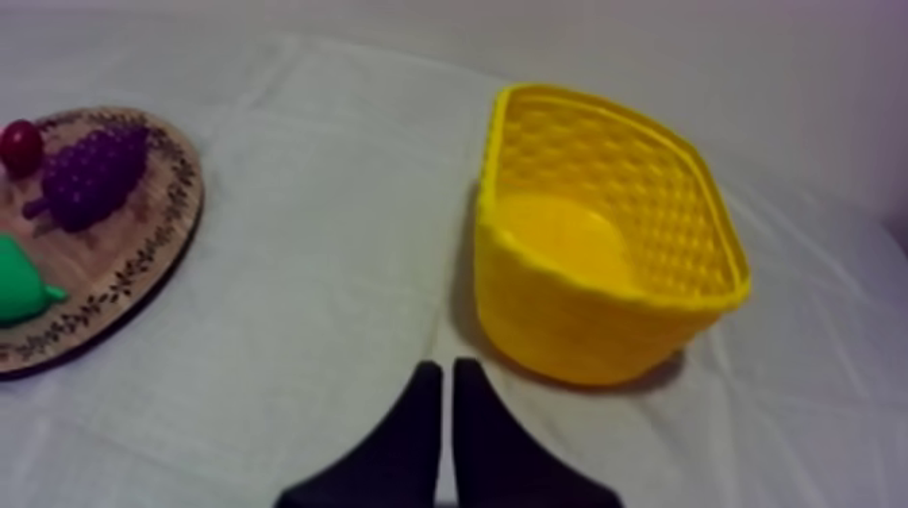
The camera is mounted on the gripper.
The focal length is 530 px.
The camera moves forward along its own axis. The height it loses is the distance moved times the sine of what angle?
About 45°.
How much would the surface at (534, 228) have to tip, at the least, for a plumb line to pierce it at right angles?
About 1°.
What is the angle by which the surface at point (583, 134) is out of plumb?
About 4°.
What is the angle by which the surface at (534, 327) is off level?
About 81°.
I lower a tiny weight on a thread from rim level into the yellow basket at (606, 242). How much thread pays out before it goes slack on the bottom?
About 4.1 inches.
